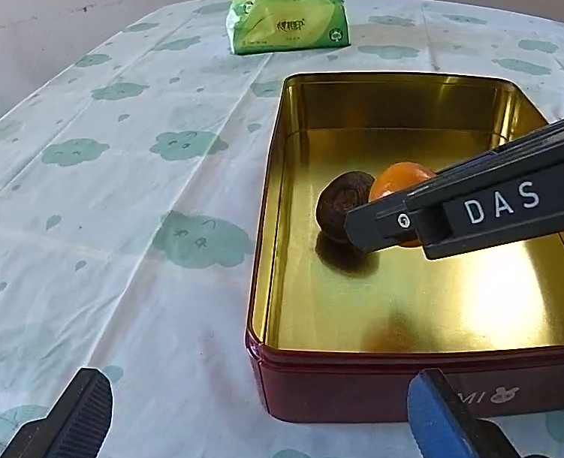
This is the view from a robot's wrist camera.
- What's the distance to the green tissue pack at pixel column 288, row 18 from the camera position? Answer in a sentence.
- Relative to the camera, the green tissue pack at pixel column 288, row 18 sits at a depth of 48.5 centimetres.
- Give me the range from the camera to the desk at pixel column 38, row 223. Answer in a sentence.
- Relative to the camera, the desk at pixel column 38, row 223 sits at a depth of 30.0 centimetres.
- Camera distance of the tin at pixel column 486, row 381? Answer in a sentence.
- The tin at pixel column 486, row 381 sits 15.3 centimetres from the camera.
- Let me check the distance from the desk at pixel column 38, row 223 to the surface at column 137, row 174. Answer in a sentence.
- The distance of the desk at pixel column 38, row 223 from the surface at column 137, row 174 is about 8.3 centimetres.
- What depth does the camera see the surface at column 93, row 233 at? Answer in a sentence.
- Measured from the camera, the surface at column 93, row 233 is 28.4 centimetres away.
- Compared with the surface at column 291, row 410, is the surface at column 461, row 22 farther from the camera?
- yes
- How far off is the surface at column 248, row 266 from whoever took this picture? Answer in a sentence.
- Looking through the camera, the surface at column 248, row 266 is about 25.4 centimetres away.
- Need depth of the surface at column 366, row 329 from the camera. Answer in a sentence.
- The z-distance from the camera to the surface at column 366, row 329 is 21.5 centimetres.
